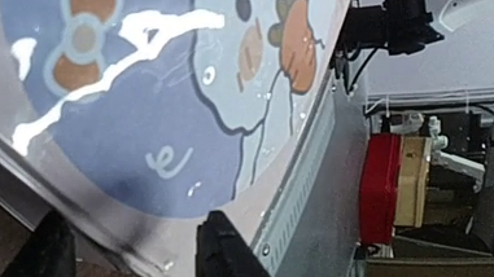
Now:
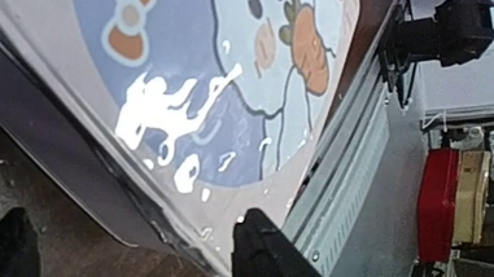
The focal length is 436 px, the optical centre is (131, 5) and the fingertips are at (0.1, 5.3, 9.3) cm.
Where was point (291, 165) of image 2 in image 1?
[267, 174]
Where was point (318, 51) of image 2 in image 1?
[307, 46]
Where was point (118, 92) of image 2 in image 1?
[66, 137]
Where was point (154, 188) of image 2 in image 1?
[112, 235]
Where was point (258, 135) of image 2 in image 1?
[234, 155]
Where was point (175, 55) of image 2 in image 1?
[141, 80]
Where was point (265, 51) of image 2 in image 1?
[250, 58]
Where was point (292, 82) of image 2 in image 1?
[277, 87]
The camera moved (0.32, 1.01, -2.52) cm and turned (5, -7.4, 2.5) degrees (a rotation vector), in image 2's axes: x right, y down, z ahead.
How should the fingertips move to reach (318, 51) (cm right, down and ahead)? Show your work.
Same point in image 1: (307, 46)
Lens distortion: too large to triangulate
Depth by eye ≈ 17.8 cm
Right of the camera ≈ 8.1 cm
Down from the camera ≈ 2.0 cm
From the fingertips = (right, down, depth) − fingertips = (8.1, 2.0, 17.8) − (0.1, 5.3, 9.3) = (8.0, -3.3, 8.5) cm
Is that point where the fingertips would close? no
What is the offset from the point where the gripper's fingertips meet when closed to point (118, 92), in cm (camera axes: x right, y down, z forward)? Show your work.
Same point in image 1: (66, 137)
Lens distortion: small
With the camera's turn undone = (66, 137) rotated by (-5, 7.4, -2.5) degrees = (128, 180)
Shift in y = 180 − 92 = 88 px
Pixels from centre = 180 − 5 = 175 px
Depth = (focal length × move down − pixels from centre × move ahead) / shift = (436 × 1.01 − 175 × (-2.52)) / 88 = (440.36 − (-441)) / 88 = 881.36 / 88 = 10.0 cm
Right of the camera = (x − centre x) × depth / focal length = (118 − 131) × 10.0 / 436 = -0.3 cm
Down from the camera = (y − centre y) × depth / focal length = (92 − 5) × 10.0 / 436 = 2.0 cm
From the fingertips = (right, down, depth) − fingertips = (-0.3, 2.0, 10.0) − (0.1, 5.3, 9.3) = (-0.4, -3.3, 0.7) cm
Is that point where the fingertips would close? no
